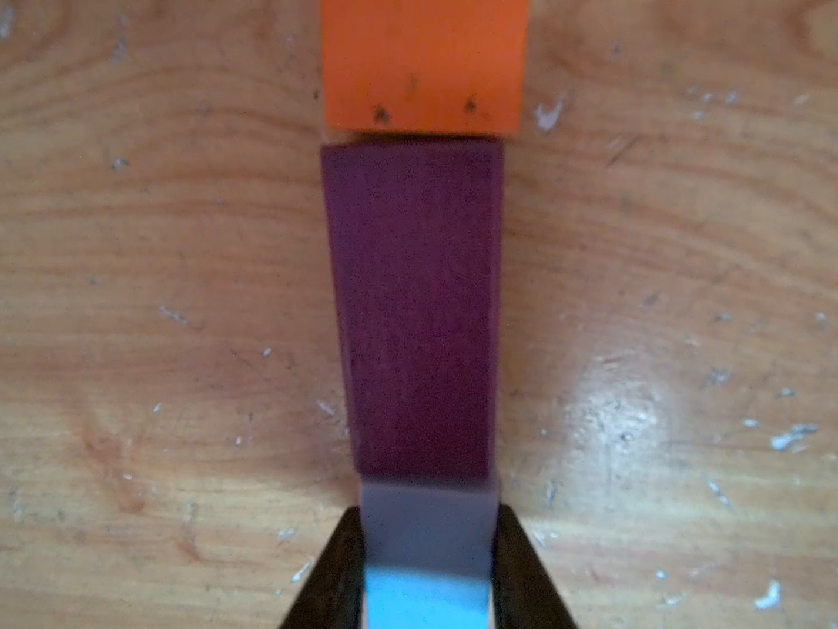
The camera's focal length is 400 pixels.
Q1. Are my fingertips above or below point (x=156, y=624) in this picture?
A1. The fingertips appear above point (x=156, y=624) in the picture.

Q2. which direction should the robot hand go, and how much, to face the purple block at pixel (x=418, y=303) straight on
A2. The sideways and vertical offset from the gripper's axis to the purple block at pixel (x=418, y=303) is 0.2cm to the left and 5.8cm up.

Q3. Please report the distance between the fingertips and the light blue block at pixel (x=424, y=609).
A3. The straight-line distance between the gripper tips and the light blue block at pixel (x=424, y=609) is 1.6cm.

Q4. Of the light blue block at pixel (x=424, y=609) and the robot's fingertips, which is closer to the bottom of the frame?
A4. The light blue block at pixel (x=424, y=609) is nearer the bottom of the frame than the robot's fingertips.

